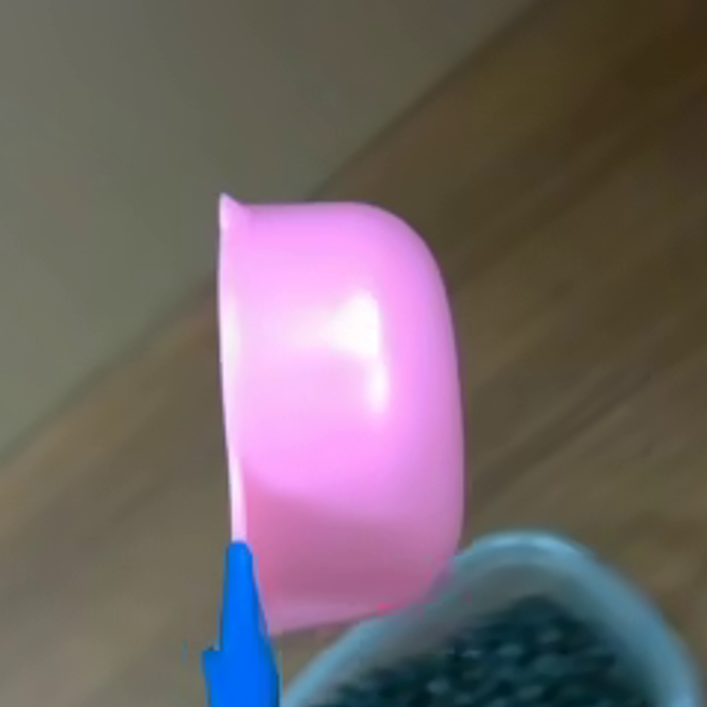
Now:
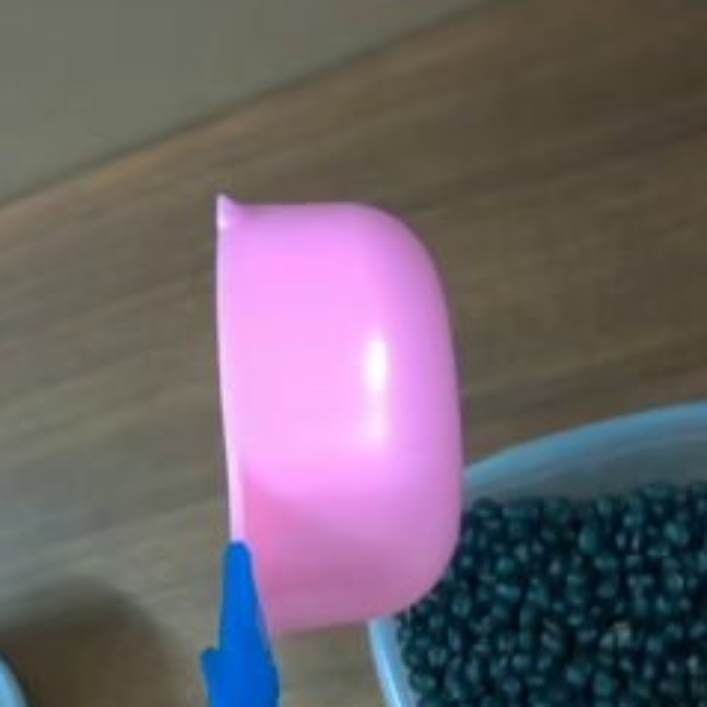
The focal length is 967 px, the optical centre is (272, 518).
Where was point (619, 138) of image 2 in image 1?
hidden
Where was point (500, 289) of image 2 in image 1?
hidden
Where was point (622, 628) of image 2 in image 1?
out of view
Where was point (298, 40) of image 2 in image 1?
[73, 355]
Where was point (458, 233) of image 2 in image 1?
hidden
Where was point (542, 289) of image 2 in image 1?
hidden
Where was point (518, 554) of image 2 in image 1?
out of view
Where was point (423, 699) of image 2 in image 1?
out of view
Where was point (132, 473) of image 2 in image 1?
out of view
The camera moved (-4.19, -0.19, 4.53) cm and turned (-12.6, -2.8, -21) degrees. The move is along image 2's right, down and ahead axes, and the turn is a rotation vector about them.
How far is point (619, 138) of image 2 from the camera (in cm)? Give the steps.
Match in image 1: hidden, so can't triangulate
Depth ≈ 46.8 cm
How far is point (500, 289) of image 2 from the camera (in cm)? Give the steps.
Match in image 1: hidden, so can't triangulate
Depth ≈ 45.9 cm
